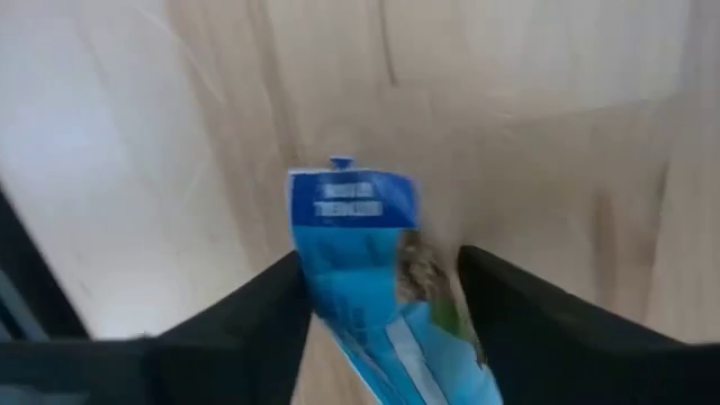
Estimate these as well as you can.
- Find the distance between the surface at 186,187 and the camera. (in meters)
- 0.103 m
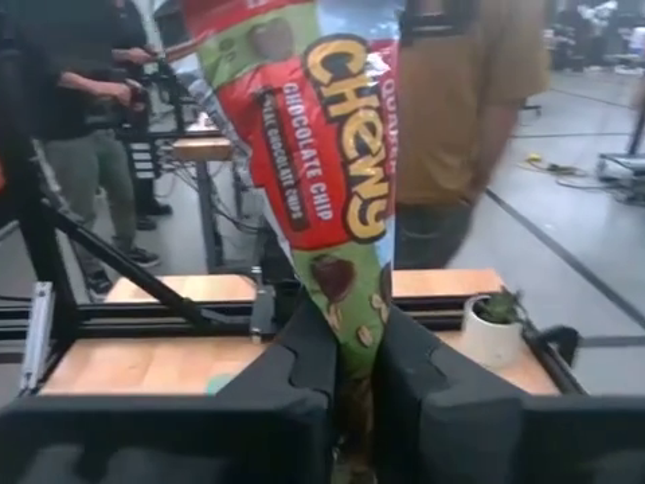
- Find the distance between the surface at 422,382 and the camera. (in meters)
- 0.065 m
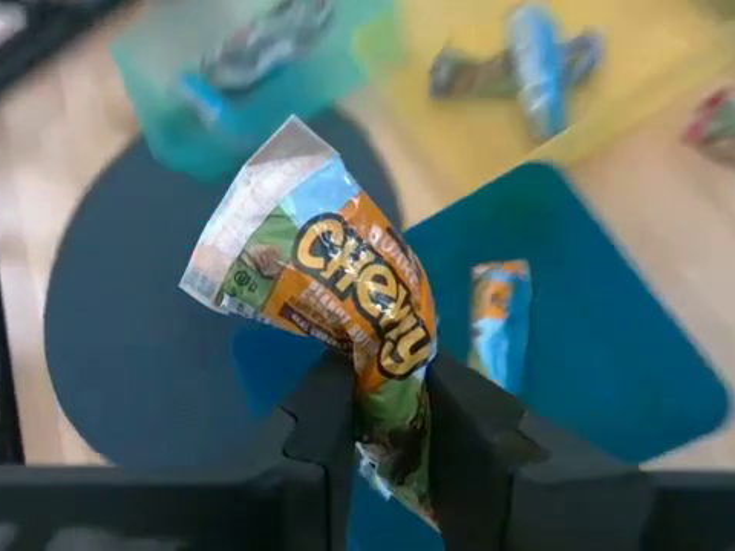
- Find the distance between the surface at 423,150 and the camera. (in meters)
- 0.441 m
